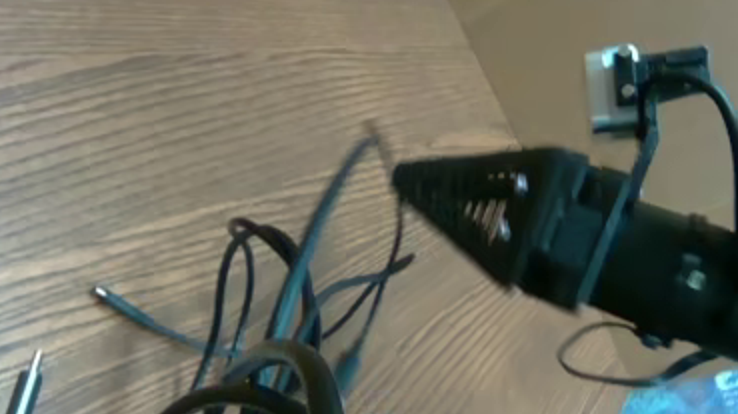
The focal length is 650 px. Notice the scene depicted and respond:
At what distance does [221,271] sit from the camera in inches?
17.54

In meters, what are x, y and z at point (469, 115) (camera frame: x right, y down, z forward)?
(0.131, -0.121, 0.871)

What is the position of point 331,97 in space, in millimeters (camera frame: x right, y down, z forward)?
(-37, -106, 638)

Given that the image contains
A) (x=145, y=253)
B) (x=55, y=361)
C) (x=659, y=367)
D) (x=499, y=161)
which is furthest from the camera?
(x=659, y=367)

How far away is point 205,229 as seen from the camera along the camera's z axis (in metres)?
0.451

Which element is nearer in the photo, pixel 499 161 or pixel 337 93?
pixel 499 161

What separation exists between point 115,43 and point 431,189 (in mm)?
278

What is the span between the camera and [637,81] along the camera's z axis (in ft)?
0.985

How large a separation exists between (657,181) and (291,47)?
54.5 cm

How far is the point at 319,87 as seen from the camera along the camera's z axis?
62.9cm

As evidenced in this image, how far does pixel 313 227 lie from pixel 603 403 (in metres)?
0.523

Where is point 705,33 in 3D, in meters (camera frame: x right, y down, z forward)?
(0.415, -0.215, 0.824)

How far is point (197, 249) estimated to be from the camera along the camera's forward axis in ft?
1.436

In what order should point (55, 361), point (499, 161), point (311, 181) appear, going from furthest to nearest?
point (311, 181), point (55, 361), point (499, 161)

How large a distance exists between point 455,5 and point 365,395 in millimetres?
664

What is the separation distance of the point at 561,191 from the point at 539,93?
2.322ft

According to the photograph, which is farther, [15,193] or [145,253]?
[145,253]

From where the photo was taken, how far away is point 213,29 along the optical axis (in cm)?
54.3

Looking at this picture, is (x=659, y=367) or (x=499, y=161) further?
(x=659, y=367)

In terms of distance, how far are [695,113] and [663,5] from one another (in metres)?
0.142

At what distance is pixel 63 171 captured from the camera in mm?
384

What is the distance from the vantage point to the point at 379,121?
27.17 inches

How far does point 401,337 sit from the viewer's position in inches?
22.49
